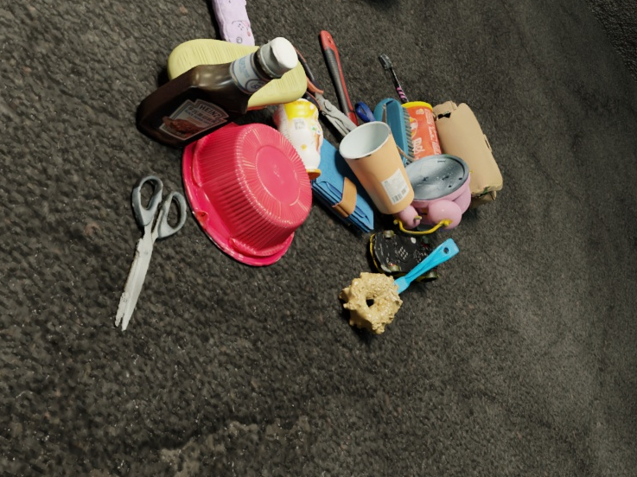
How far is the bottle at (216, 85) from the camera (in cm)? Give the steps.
Endpoints: (139, 130), (295, 48)
Physical span ≈ 19.0 cm
Apparent span = √((295 - 139)² + (130 - 48)²) = 176 px
Focal length ≈ 790 px
Distance = focal length × physical span / apparent span = 790 × 19.0 / 176 = 85.3 cm
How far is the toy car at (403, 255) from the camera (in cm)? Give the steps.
Endpoints: (370, 260), (435, 269)
Physical span ≈ 9.9 cm
Apparent span = √((435 - 370)² + (269 - 260)²) = 66 px
Distance = focal length × physical span / apparent span = 790 × 9.9 / 66 = 118.5 cm
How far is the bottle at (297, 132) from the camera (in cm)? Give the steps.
Endpoints: (276, 108), (320, 174)
Physical span ≈ 10.7 cm
Apparent span = √((320 - 276)² + (174 - 108)²) = 79 px
Distance = focal length × physical span / apparent span = 790 × 10.7 / 79 = 107.0 cm
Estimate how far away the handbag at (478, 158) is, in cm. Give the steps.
Endpoints: (442, 102), (493, 199)
Physical span ≈ 20.0 cm
Apparent span = √((493 - 442)² + (199 - 102)²) = 110 px
Distance = focal length × physical span / apparent span = 790 × 20.0 / 110 = 143.6 cm
